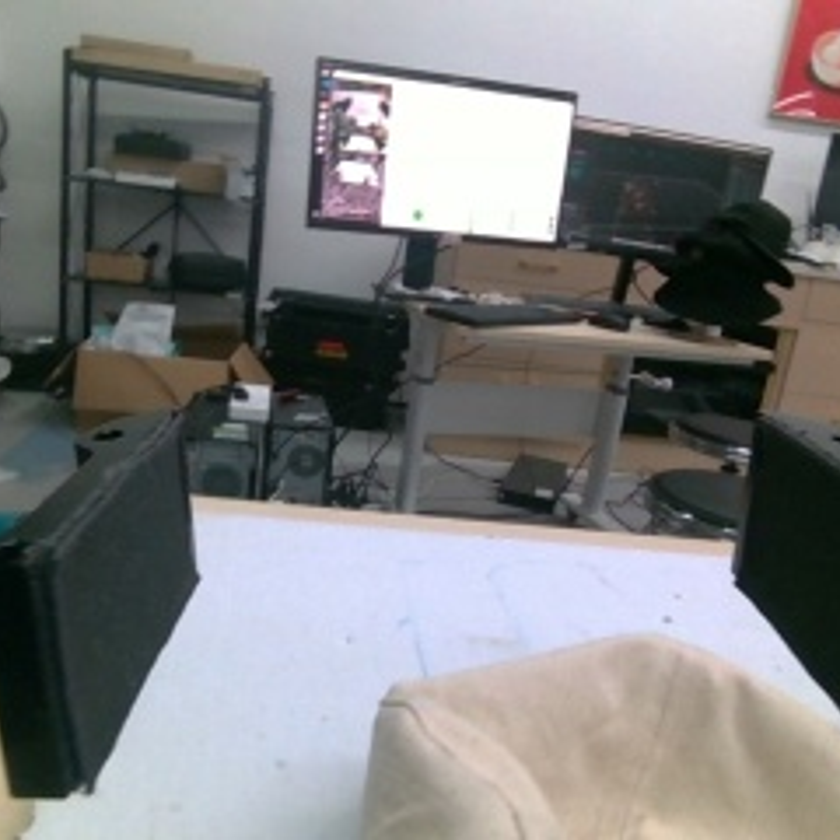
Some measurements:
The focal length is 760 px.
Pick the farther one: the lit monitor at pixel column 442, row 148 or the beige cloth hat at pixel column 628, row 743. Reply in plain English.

When the lit monitor at pixel column 442, row 148 and the beige cloth hat at pixel column 628, row 743 are compared by camera distance, the farther is the lit monitor.

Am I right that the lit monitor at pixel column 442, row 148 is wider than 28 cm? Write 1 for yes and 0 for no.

1

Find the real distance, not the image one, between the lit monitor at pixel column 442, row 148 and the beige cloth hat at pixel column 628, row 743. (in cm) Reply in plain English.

The real-world distance between the lit monitor at pixel column 442, row 148 and the beige cloth hat at pixel column 628, row 743 is approximately 174.0 cm.

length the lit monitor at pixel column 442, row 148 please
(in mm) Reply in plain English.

Taking its longest dimension, the lit monitor at pixel column 442, row 148 measures about 642 mm.

